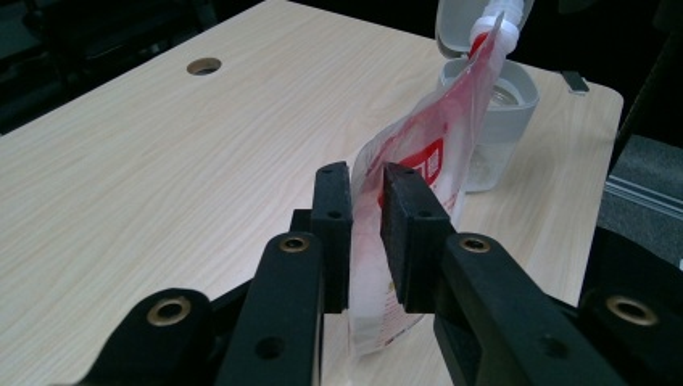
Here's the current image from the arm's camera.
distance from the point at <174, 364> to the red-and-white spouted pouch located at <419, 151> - 9.1 centimeters
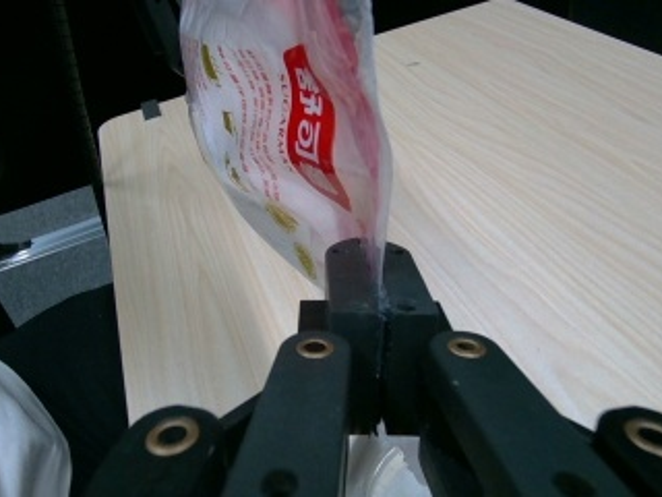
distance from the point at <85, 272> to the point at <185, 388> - 110.9 centimeters
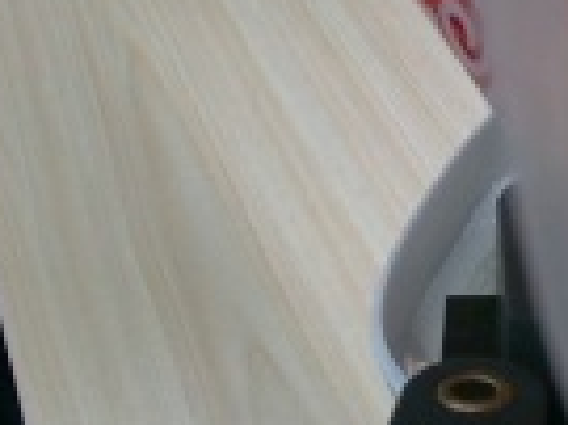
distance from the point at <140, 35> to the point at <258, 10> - 4.7 centimeters
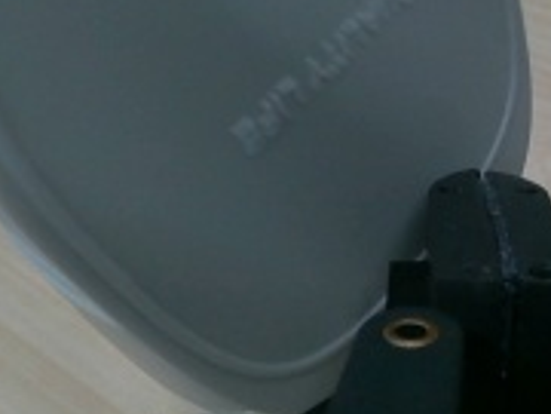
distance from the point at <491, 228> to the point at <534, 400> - 2.3 centimeters
